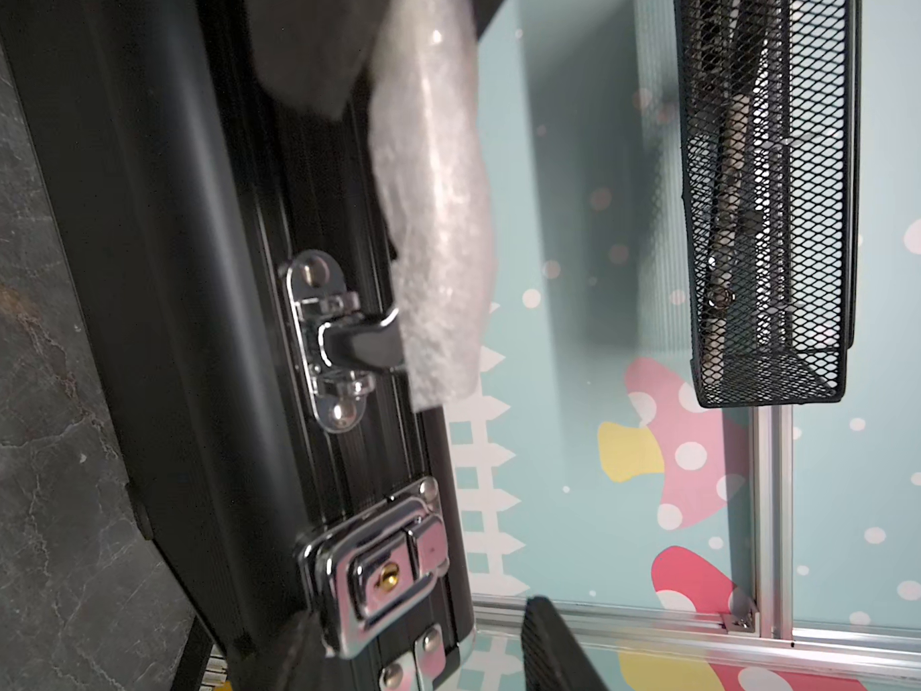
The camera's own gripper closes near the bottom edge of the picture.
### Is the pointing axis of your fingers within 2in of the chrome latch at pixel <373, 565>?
Yes

